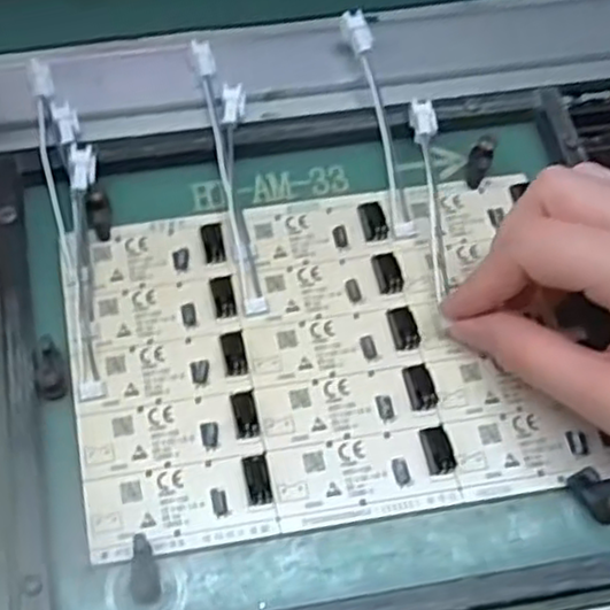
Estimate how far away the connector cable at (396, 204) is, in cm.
32.8
